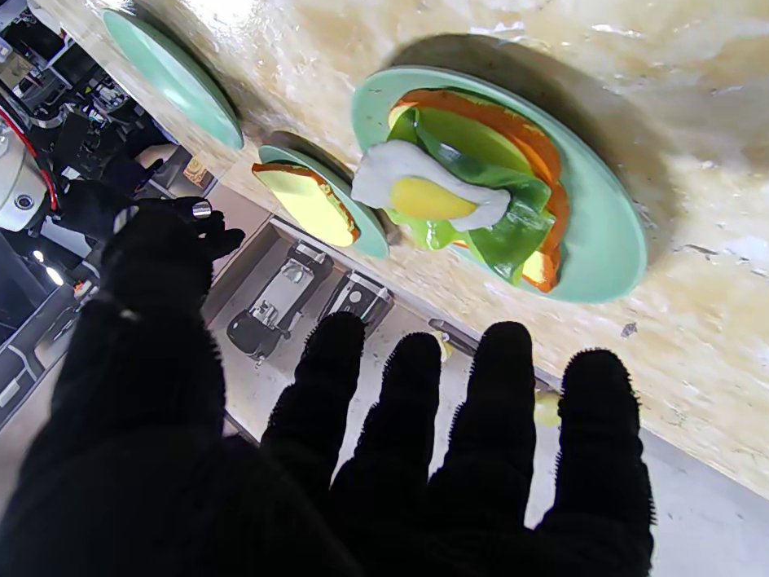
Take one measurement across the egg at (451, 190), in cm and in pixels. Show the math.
Physical size ≈ 7.7 cm
Endpoints: (359, 166), (508, 206)
Apparent size = √((508 - 359)² + (206 - 166)²) = 154 px
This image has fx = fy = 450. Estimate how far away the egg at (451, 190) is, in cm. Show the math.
Depth = focal length × physical size / apparent size = 450 × 7.7 / 154 = 22.5 cm
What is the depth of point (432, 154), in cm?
20.4
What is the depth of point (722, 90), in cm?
13.5
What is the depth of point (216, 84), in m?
0.44
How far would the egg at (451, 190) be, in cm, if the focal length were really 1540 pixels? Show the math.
Depth = focal length × physical size / apparent size = 1540 × 7.7 / 154 = 77.0 cm
